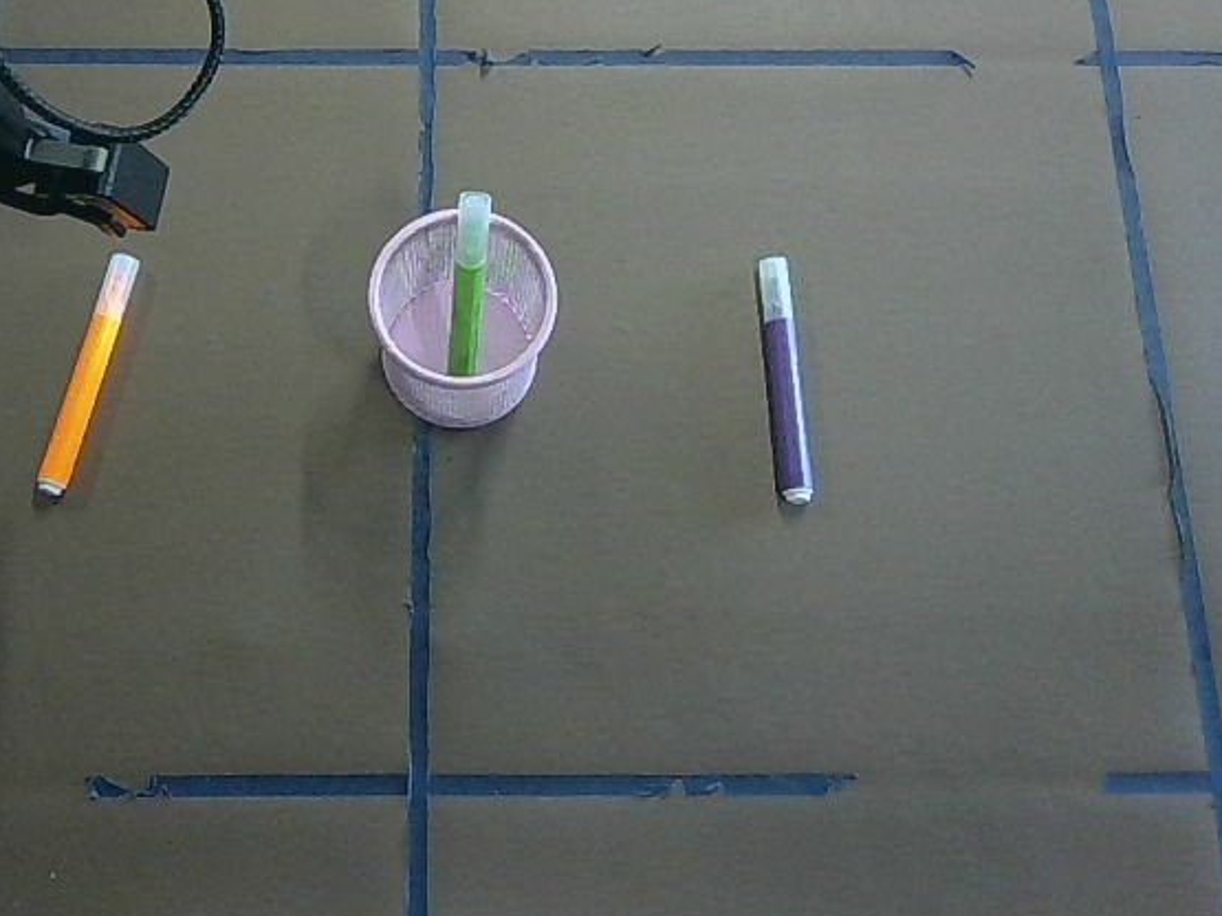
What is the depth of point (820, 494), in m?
0.81
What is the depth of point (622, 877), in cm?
74.2
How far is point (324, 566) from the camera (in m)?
0.79
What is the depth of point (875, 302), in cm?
85.2
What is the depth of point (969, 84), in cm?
89.6
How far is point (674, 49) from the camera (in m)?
0.90
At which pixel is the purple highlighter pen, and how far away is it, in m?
(776, 276), 0.853 m
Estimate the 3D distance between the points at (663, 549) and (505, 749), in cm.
12.9
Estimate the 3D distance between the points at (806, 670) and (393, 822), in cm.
22.1
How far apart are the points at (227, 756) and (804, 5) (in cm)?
52.8
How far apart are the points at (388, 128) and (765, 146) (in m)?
0.22
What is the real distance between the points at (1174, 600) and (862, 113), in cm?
30.8
